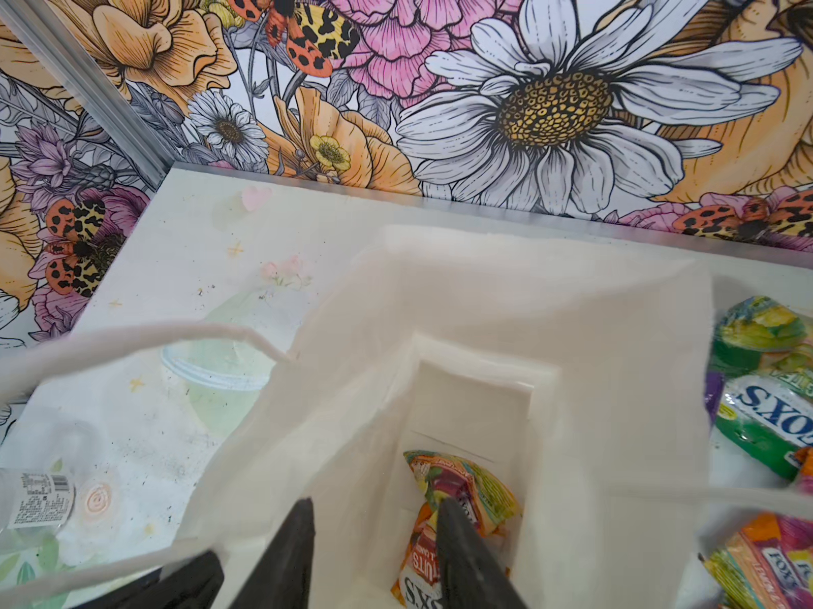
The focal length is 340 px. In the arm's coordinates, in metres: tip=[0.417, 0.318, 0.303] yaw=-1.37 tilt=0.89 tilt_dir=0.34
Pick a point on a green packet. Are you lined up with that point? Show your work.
Green packet: pixel (778, 406)
Where the gripper would land if lowered vertically: (417, 490)
Error right in the image ~ 0.314 m
Error up in the image ~ 0.063 m
Image right, in the arm's axes = (cos(yaw), sin(yaw)) = (cos(-1.37), sin(-1.37)) = (0.199, -0.980)
Image up, in the arm's axes = (-sin(yaw), cos(yaw)) = (0.980, 0.199)
Move = error right * image right + error up * image up = 0.314 * (0.199, -0.980) + 0.063 * (0.980, 0.199) = (0.124, -0.295) m
New position = tip + move = (0.417, 0.318) + (0.124, -0.295) = (0.541, 0.023) m
Length of the move = sqrt(0.124**2 + (-0.295)**2) = 0.320 m
Lined up (within 0.02 m)? 0.320 >= 0.02, so no
